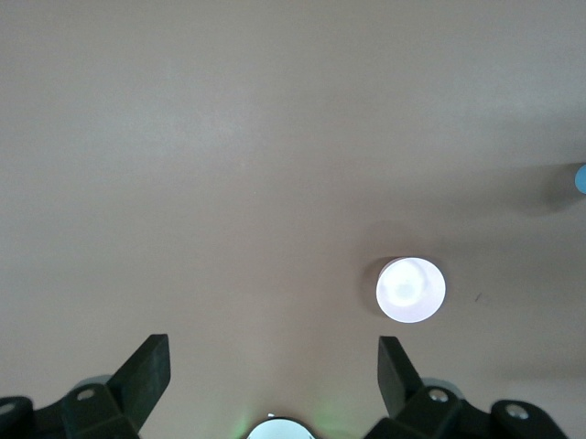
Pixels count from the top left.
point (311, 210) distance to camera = 0.624 m
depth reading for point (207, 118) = 0.601 m
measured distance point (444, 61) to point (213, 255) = 0.511 m
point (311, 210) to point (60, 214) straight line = 0.457 m
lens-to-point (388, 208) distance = 0.619 m
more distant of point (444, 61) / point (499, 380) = point (499, 380)
